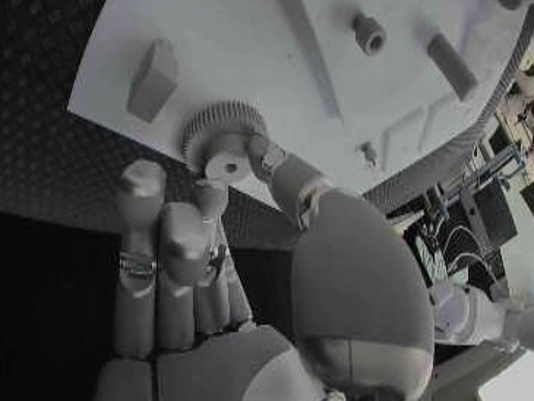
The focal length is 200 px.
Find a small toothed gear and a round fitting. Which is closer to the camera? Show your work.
Small toothed gear: at (214, 120), depth ~ 10.7 cm
Round fitting: at (370, 35), depth ~ 6.2 cm
Compare the depths: 6.2 < 10.7
Closer to the camera: round fitting
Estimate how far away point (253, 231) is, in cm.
33.9
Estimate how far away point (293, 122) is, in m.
0.141
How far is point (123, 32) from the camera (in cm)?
6.0
